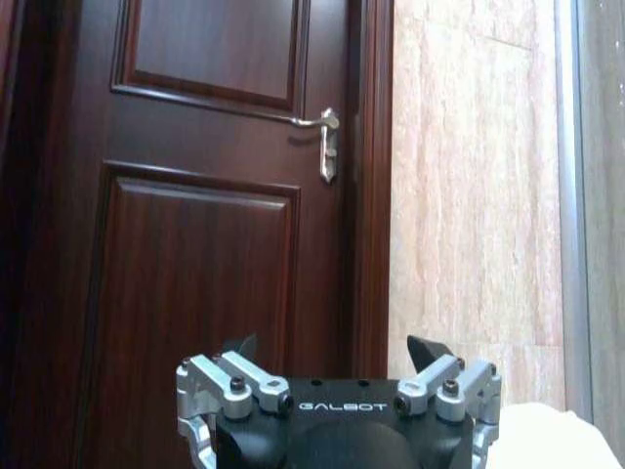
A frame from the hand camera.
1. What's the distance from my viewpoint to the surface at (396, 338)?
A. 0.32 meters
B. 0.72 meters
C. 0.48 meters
B
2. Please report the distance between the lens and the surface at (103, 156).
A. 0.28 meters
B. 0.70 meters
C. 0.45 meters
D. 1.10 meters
B
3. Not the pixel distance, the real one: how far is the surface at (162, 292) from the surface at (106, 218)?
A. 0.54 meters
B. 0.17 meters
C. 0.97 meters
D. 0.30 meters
B
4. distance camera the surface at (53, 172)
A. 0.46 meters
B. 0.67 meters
B
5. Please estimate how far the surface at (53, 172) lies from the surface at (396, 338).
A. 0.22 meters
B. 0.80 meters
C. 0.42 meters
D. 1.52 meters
B
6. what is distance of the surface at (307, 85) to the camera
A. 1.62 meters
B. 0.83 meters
B
